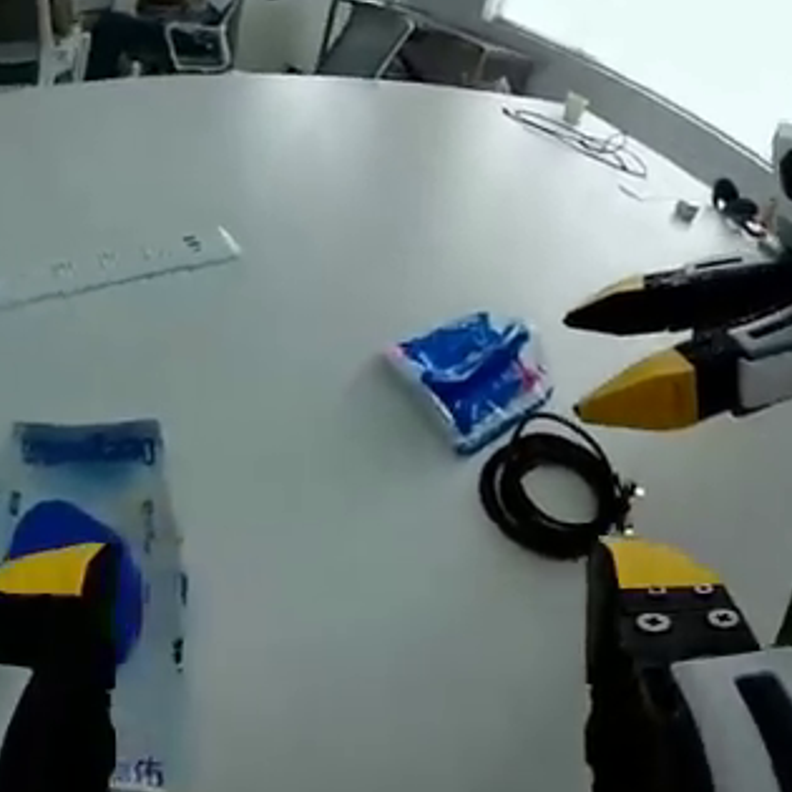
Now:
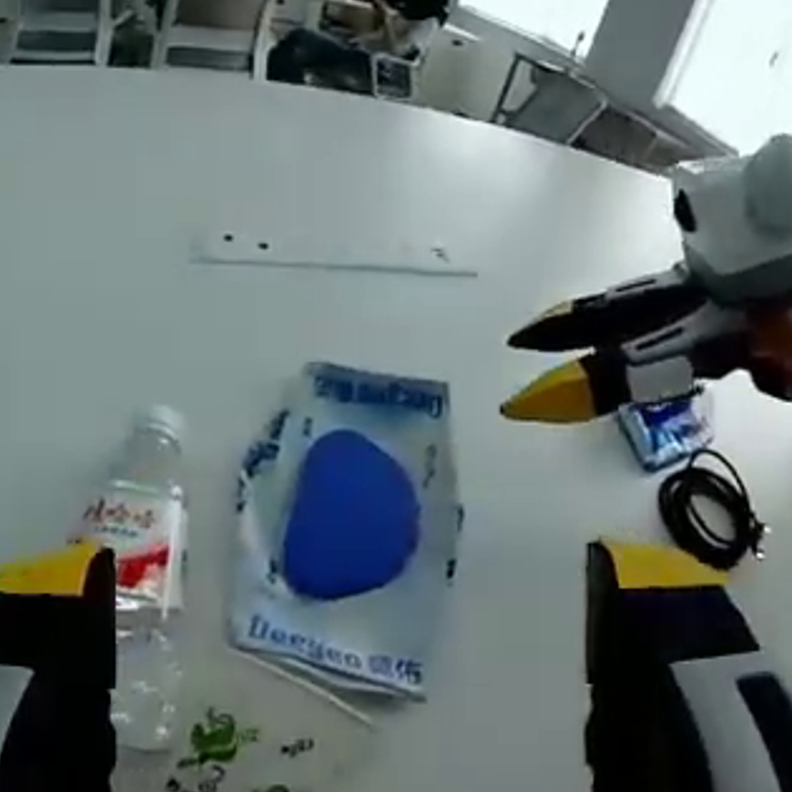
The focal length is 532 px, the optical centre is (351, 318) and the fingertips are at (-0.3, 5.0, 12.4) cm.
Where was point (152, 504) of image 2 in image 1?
out of view
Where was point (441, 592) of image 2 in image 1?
[172, 678]
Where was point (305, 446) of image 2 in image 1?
[12, 527]
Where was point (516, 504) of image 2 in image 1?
[272, 545]
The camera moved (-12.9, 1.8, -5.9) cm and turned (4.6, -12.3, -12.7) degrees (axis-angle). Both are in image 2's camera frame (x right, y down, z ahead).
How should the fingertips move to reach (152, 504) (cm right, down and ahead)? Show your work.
Same point in image 1: out of view, so can't triangulate
Depth ≈ 21.4 cm
Right of the camera ≈ -8.9 cm
Down from the camera ≈ 8.2 cm
Offset = (right, down, depth) − fingertips = (-8.9, 8.2, 21.4) − (-0.3, 5.0, 12.4) = (-8.6, 3.2, 9.0) cm
Between the fingers? no
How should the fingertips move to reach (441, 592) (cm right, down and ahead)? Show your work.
Same point in image 1: (172, 678)
Lens distortion: too large to triangulate
Depth ≈ 27.0 cm
Right of the camera ≈ 5.1 cm
Down from the camera ≈ 15.5 cm
Offset = (right, down, depth) − fingertips = (5.1, 15.5, 27.0) − (-0.3, 5.0, 12.4) = (5.4, 10.5, 14.6) cm
Between the fingers? no
